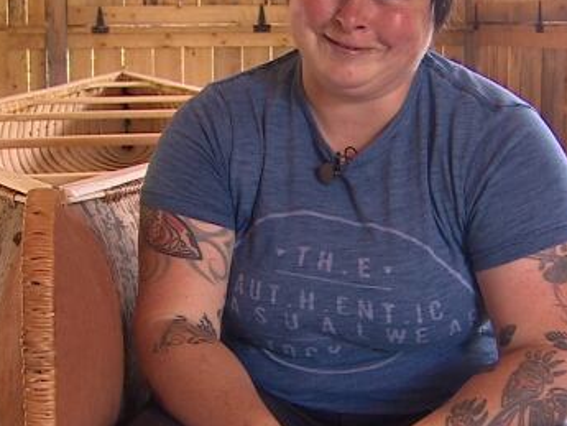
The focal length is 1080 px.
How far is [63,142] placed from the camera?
3481mm

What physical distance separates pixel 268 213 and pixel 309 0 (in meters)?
0.31

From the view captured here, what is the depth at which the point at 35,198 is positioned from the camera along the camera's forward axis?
147 centimetres

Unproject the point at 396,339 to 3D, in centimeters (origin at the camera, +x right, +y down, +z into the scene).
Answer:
(16, 18, 154)

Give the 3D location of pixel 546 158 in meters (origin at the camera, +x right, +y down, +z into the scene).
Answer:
(0.36, -0.08, 1.51)

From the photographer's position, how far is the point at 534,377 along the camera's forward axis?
145 centimetres

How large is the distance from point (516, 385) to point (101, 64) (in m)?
7.71

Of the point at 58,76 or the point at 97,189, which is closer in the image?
the point at 97,189

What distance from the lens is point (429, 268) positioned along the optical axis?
5.00 ft

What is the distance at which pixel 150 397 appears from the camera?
171cm

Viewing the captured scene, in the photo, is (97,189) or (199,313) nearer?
(199,313)

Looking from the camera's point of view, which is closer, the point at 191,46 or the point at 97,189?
the point at 97,189

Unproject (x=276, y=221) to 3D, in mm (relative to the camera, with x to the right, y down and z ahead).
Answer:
(-10, 12, 1556)

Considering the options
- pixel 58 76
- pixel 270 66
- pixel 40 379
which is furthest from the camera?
pixel 58 76

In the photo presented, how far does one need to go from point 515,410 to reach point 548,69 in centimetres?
629

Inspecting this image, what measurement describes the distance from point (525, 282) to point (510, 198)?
12 centimetres

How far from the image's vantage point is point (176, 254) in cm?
155

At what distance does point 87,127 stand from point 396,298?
4.11m

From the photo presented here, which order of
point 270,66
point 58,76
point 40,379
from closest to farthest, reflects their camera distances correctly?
1. point 40,379
2. point 270,66
3. point 58,76

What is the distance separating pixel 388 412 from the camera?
1.58 meters

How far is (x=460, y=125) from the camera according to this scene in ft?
5.05

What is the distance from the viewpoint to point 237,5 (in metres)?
8.79

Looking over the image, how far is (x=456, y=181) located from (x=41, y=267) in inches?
22.7
